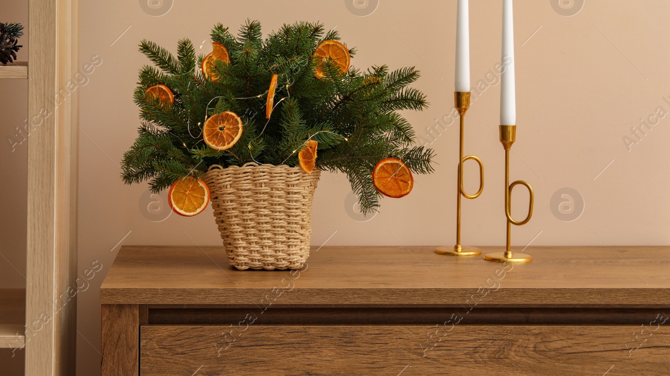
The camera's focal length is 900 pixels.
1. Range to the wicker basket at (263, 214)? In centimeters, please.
133.3
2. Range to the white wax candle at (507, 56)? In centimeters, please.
146.0
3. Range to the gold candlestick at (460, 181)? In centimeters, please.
151.3
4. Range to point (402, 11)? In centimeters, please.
167.9
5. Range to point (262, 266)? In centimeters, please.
134.9
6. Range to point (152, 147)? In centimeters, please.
132.6
